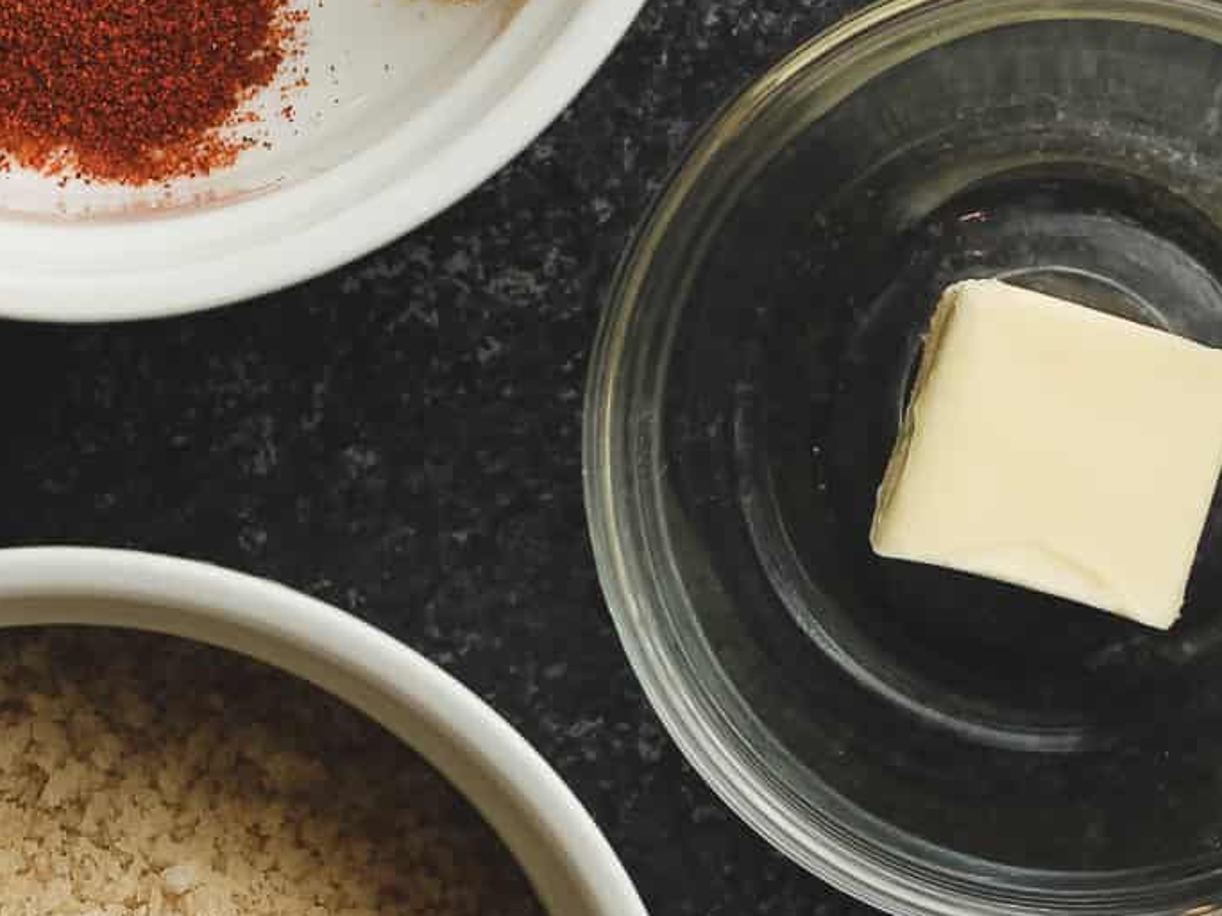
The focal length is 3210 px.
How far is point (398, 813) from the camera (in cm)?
32.6
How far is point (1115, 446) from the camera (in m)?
0.306
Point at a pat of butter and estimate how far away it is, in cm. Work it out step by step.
Position in the image: (1060, 449)
Endpoints: (906, 421), (1215, 482)
Size in the image = √((1215 - 906)² + (482 - 421)²) = 315 px
Actual size ≈ 3.0 cm
Distance = focal length · actual size / size in the image = 3210 · 3.0 / 315 = 30.6 cm
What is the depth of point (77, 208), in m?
0.330
